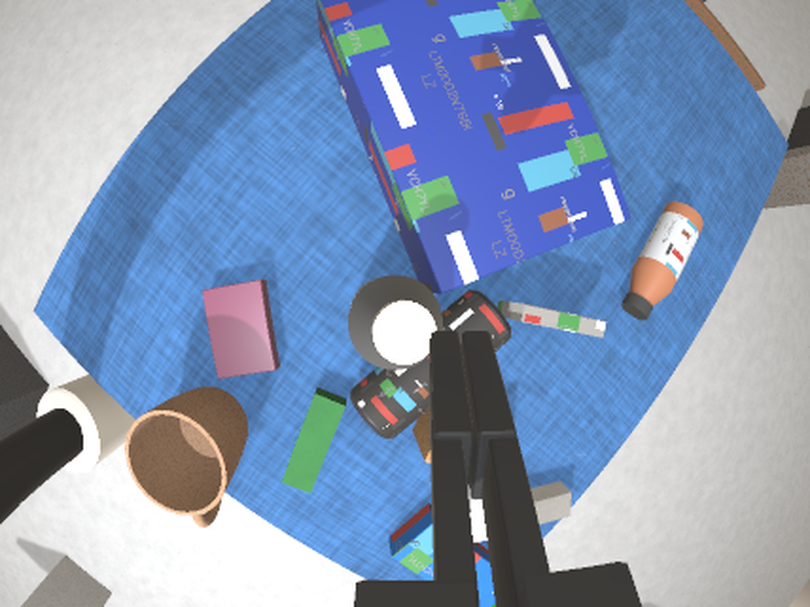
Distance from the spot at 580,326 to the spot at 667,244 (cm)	14 centimeters
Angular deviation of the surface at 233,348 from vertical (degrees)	90°
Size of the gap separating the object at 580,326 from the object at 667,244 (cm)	5 centimeters
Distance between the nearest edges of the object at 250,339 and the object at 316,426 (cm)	4 centimeters
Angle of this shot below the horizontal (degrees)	83°
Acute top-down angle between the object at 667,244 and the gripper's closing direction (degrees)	55°
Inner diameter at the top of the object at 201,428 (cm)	8 centimeters
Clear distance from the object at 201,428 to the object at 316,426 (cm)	4 centimeters
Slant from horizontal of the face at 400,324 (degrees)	0°
